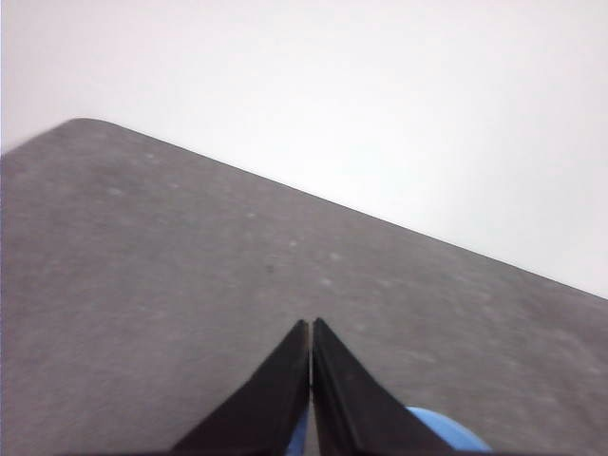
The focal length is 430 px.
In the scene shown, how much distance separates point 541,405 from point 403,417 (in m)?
0.527

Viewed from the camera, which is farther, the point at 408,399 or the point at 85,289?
the point at 408,399

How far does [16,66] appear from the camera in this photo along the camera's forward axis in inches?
25.66

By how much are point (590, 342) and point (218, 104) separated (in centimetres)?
71.8

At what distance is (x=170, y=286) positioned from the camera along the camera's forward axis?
0.436 m

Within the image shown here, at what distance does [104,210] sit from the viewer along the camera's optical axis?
0.505m

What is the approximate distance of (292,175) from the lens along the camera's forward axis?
2.520 feet

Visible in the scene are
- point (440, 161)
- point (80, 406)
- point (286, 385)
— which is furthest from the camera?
point (440, 161)

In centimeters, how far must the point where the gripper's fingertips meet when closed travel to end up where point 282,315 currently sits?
34.8

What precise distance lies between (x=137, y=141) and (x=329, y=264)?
0.376 m

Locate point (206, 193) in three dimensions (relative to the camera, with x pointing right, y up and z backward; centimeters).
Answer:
(-15.5, 5.2, -63.9)

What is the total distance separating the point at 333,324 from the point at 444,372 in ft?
0.442

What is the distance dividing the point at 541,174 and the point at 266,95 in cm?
50.4

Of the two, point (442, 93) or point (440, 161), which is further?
point (440, 161)

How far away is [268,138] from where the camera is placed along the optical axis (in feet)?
2.409

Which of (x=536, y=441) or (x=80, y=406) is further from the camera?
(x=536, y=441)

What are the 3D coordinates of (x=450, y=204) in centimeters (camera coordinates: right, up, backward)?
(26.0, 4.5, -80.4)

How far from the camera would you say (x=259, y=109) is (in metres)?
0.709

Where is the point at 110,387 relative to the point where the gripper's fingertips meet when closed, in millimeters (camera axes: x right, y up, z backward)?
(-148, -87, -196)

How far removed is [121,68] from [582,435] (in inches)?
31.13

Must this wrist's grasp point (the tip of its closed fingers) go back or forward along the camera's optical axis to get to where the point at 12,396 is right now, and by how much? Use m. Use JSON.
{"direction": "forward", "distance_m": 0.162}

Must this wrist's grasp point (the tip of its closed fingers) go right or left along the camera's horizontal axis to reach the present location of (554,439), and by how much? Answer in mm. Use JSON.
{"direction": "right", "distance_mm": 258}

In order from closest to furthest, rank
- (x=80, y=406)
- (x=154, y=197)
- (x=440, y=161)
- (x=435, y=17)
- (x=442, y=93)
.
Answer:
1. (x=80, y=406)
2. (x=154, y=197)
3. (x=435, y=17)
4. (x=442, y=93)
5. (x=440, y=161)

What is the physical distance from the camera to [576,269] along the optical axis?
0.881 m

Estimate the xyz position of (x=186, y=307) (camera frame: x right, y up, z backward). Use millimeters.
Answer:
(-121, -76, -419)

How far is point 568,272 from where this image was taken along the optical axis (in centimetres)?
88.5

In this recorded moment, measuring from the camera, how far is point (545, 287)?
840 mm
